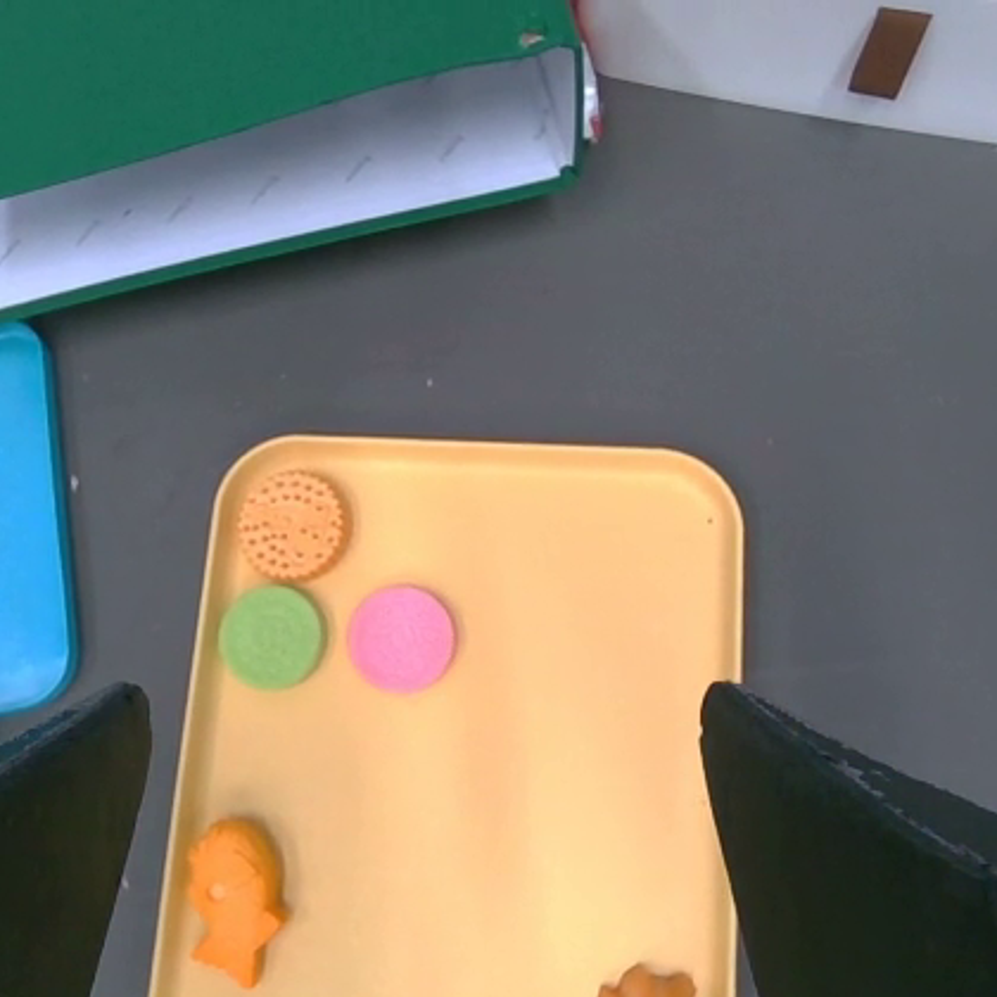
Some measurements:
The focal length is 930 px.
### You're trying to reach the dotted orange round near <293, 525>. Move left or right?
left

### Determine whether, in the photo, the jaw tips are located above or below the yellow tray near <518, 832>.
above

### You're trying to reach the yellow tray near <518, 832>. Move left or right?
right

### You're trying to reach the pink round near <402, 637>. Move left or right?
left

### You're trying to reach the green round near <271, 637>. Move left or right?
left

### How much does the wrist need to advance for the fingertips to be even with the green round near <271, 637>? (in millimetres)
151

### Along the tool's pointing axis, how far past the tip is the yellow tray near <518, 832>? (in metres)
0.079

